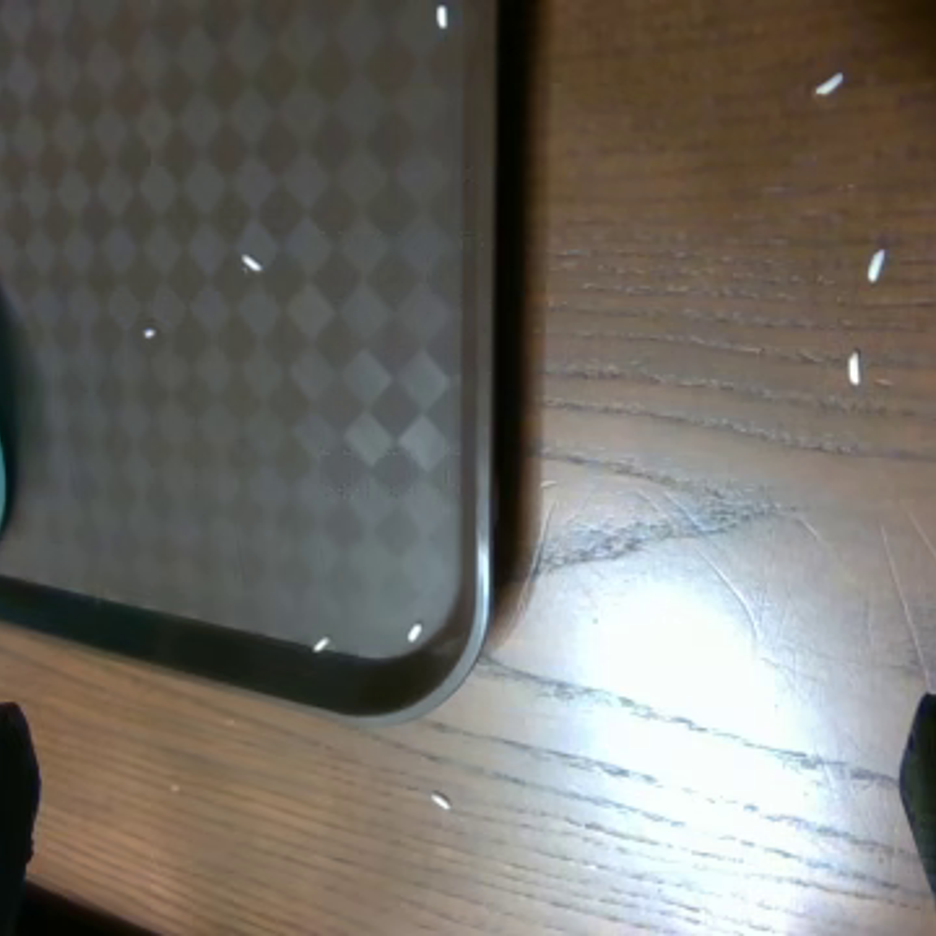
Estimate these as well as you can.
| the dark brown tray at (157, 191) distance from viewpoint | 25.0 centimeters |
| wrist-cam end effector alignment to the dark brown tray | Left by 9.6 centimeters, then up by 4.1 centimeters |
